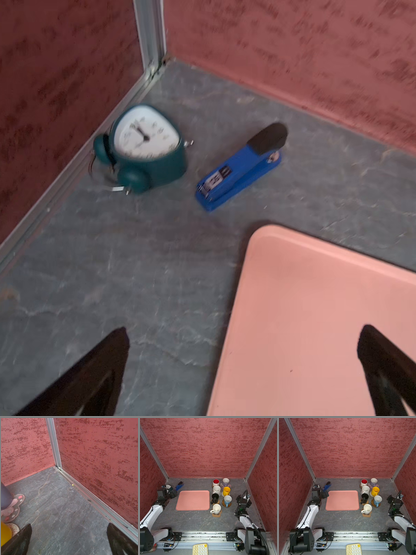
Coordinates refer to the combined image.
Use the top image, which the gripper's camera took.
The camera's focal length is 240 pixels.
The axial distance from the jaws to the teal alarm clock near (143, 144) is 22 cm.
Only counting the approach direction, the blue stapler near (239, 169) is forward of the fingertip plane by 22 cm.
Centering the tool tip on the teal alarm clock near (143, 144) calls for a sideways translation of 11 cm left.
